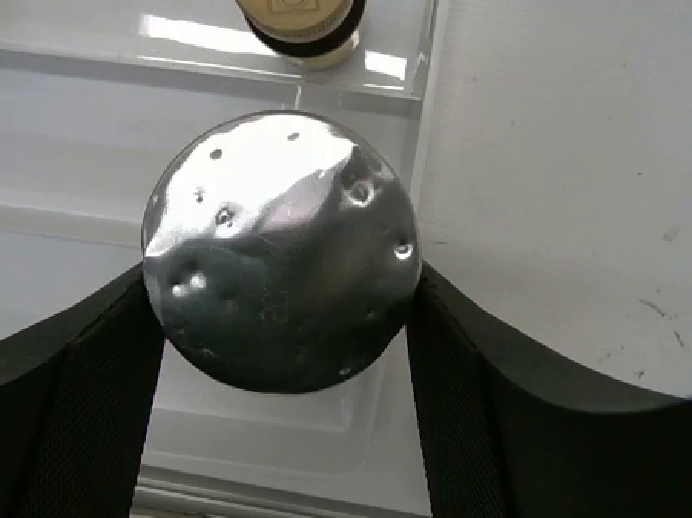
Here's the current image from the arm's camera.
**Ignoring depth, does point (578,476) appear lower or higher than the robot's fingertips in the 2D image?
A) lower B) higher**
A

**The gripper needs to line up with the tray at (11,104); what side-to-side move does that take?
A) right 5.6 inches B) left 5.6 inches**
B

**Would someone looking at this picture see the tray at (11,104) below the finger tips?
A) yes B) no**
B

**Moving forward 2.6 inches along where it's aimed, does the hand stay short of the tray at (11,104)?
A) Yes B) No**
A

